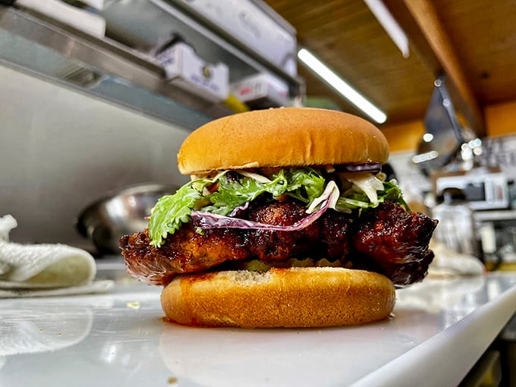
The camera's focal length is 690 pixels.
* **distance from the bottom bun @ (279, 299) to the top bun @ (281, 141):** 7.5cm.
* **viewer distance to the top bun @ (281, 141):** 33.1cm.
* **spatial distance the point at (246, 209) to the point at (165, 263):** 4.7cm.
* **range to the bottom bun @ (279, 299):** 31.7cm.
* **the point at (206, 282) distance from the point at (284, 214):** 4.9cm.
